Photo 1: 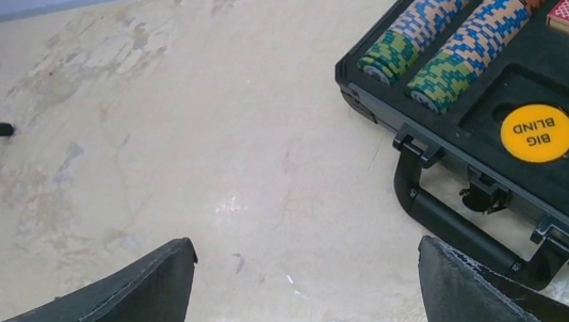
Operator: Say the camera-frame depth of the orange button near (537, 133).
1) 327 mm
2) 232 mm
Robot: 1
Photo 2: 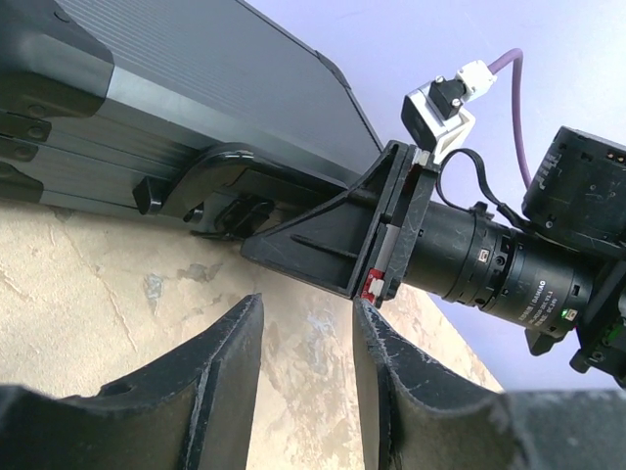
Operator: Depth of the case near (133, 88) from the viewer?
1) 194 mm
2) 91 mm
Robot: 1
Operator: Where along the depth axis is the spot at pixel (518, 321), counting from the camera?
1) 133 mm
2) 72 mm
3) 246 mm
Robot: 3
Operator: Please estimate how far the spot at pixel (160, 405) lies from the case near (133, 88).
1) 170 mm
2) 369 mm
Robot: 1
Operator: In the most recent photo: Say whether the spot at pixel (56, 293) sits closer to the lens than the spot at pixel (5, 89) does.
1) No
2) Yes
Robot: 1
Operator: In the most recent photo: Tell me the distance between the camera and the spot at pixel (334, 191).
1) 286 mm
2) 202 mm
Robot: 1
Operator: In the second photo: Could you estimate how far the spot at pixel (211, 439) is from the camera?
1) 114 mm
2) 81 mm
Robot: 2
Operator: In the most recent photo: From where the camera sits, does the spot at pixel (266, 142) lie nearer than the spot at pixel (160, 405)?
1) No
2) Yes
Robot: 1
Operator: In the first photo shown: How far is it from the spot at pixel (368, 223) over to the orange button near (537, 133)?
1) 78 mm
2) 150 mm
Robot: 2
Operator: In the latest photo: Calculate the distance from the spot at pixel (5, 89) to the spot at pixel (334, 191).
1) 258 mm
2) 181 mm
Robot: 2
